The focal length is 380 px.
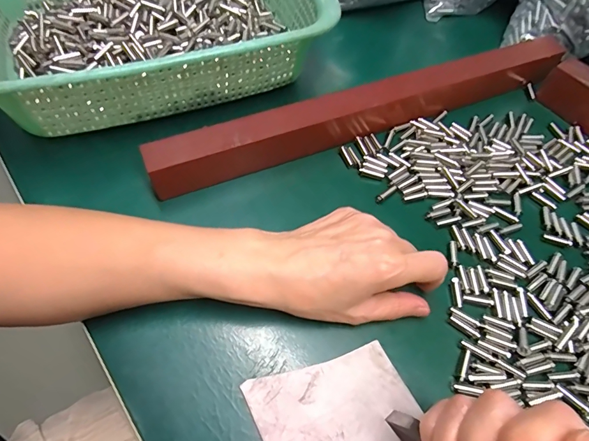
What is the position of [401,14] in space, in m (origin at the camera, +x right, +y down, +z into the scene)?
(0.130, -0.250, 0.457)

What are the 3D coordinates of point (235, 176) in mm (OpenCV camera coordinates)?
(-48, -36, 302)

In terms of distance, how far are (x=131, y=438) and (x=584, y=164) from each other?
0.476 metres

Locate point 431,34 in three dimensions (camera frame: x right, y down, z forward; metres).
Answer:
(0.172, -0.235, 0.472)

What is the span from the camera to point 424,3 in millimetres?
445

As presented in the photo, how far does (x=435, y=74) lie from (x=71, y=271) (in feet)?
1.026

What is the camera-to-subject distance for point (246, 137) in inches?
11.01

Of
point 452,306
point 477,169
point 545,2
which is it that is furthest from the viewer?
point 545,2

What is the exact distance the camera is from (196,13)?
35.4cm

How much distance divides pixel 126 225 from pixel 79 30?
0.218 m

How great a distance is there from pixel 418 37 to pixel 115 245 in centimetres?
44.0

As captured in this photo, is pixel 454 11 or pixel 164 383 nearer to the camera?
pixel 164 383

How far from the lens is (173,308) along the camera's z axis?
0.812 ft

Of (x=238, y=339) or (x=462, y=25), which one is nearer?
(x=238, y=339)

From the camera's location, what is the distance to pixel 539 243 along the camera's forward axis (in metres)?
0.288

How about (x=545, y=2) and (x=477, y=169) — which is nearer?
(x=477, y=169)

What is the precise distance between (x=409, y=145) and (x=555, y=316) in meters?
0.168

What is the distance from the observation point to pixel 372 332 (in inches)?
9.74

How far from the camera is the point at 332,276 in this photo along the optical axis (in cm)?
22.0

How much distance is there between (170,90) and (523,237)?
11.68 inches

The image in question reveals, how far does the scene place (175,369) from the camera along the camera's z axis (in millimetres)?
230

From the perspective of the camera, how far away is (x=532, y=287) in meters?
0.268

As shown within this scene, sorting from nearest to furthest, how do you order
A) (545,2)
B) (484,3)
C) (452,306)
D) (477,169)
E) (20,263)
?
(20,263)
(452,306)
(477,169)
(545,2)
(484,3)
